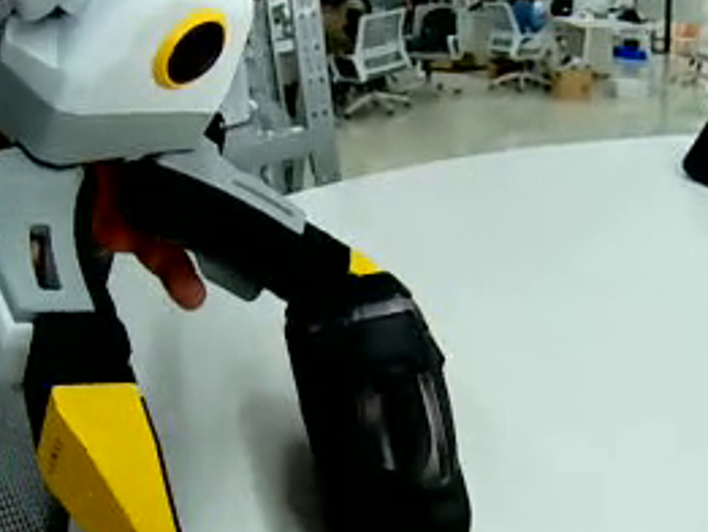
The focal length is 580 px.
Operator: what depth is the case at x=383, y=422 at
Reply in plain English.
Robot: About 17.3 centimetres.
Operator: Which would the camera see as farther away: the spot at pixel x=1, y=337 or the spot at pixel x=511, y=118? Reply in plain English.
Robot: That would be the spot at pixel x=511, y=118.
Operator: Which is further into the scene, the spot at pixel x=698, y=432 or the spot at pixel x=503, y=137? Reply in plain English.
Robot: I think the spot at pixel x=503, y=137.
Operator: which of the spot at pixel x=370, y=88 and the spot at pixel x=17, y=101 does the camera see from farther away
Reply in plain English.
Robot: The farther one is the spot at pixel x=370, y=88.
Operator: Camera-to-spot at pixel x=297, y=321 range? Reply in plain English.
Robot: 19.4 centimetres or so.
